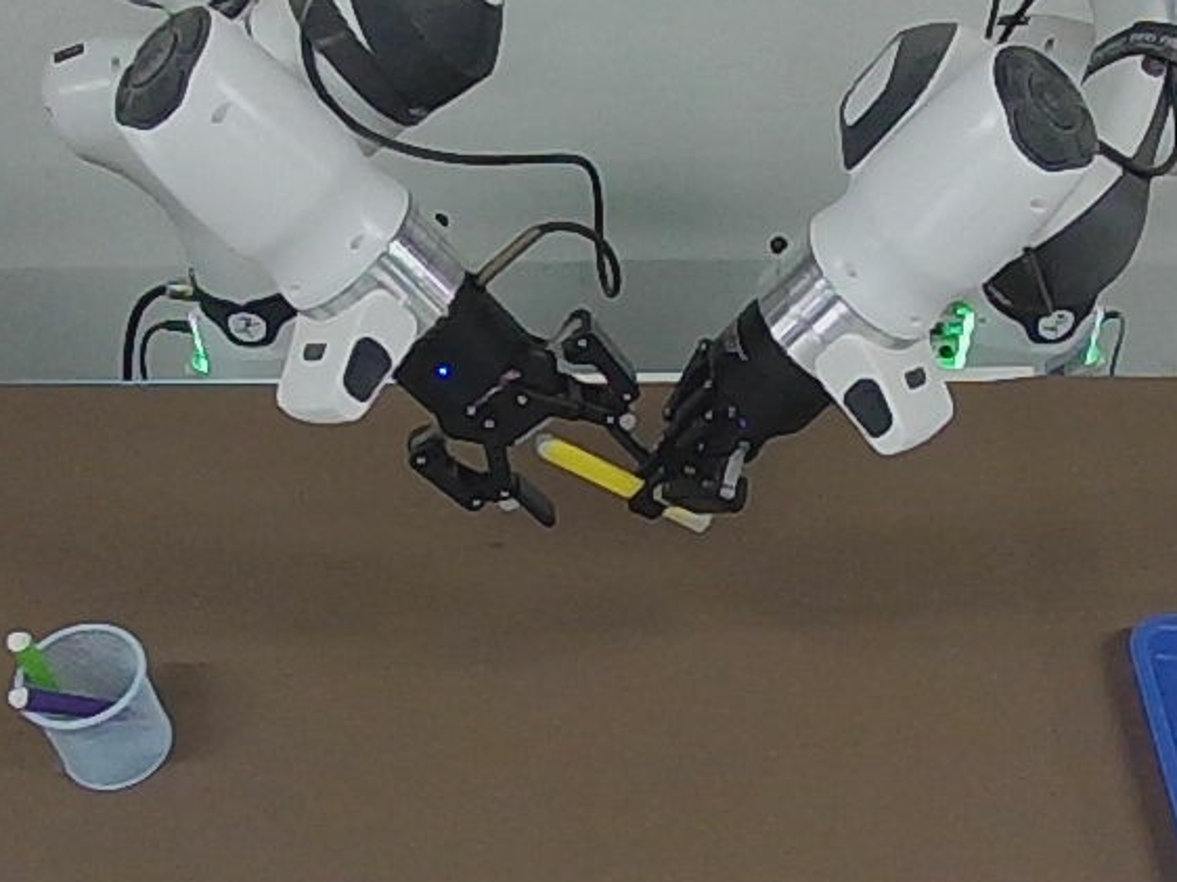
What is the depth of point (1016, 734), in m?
1.02
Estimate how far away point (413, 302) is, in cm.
67.7
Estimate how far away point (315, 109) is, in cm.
62.8
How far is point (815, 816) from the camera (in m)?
0.98
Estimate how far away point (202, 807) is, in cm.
97.1
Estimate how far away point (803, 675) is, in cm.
105.0
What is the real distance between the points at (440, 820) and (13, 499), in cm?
51.3
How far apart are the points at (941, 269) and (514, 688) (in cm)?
52.9
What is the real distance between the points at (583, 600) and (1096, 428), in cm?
51.8
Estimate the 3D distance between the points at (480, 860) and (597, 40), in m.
1.14
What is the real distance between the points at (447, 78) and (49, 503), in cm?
65.8
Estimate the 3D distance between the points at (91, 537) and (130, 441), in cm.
11.3
